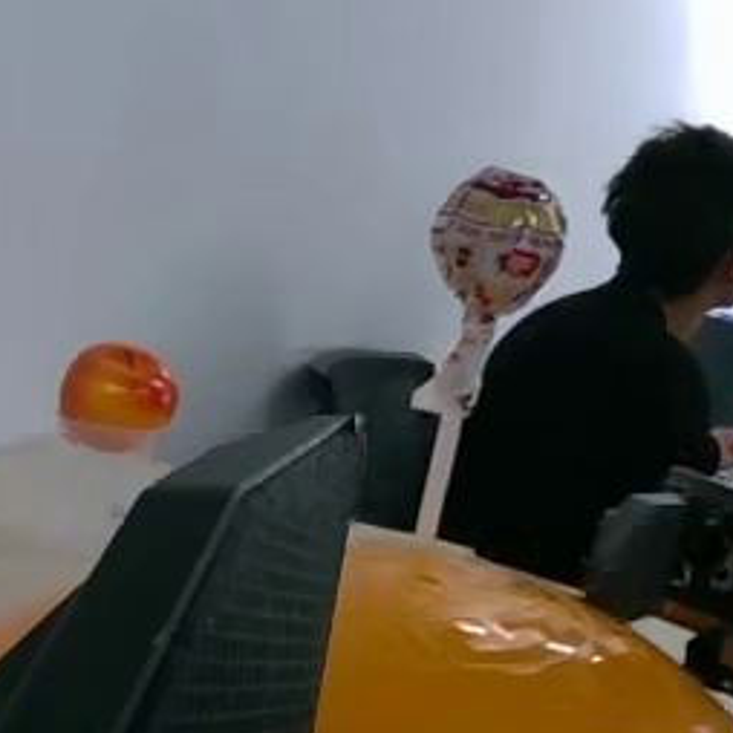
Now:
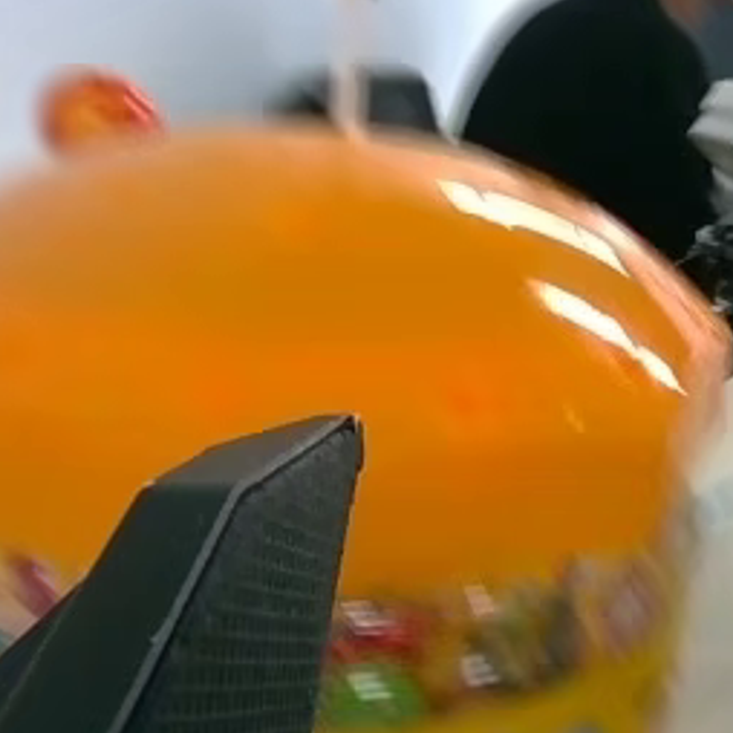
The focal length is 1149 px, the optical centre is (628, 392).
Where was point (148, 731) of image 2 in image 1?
on the gripper
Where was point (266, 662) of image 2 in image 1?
on the gripper
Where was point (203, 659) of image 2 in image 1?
on the gripper
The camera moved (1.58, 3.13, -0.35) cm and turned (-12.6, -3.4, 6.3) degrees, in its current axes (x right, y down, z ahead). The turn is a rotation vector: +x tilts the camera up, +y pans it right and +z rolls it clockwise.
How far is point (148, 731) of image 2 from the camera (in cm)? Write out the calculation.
Same point in image 1: it moves with the camera, so can't triangulate
Depth ≈ 6.0 cm
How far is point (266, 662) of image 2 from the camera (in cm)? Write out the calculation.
Same point in image 1: it moves with the camera, so can't triangulate
Depth ≈ 7.7 cm
